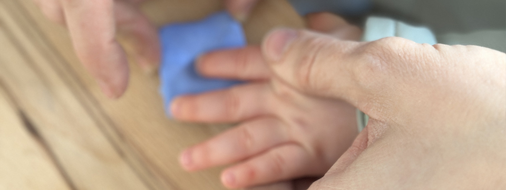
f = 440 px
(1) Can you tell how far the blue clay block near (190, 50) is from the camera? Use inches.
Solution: 9.1
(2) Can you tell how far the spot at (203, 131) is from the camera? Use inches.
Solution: 8.7
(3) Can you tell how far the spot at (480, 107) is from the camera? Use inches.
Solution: 4.9
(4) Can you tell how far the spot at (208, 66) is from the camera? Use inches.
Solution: 9.0
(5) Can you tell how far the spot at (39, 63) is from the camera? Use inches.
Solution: 8.6
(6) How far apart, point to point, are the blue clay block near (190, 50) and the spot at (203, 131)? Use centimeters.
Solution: 4.3
